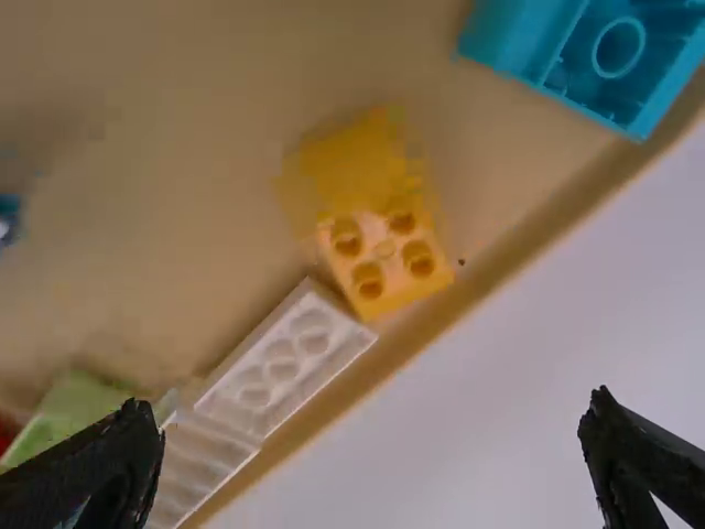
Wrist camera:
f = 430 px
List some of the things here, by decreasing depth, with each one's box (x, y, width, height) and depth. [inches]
white toy brick: [195, 278, 182, 162]; 5.5 in
yellow toy brick: [280, 108, 174, 213]; 4.4 in
blue toy brick: [458, 0, 247, 141]; 3.9 in

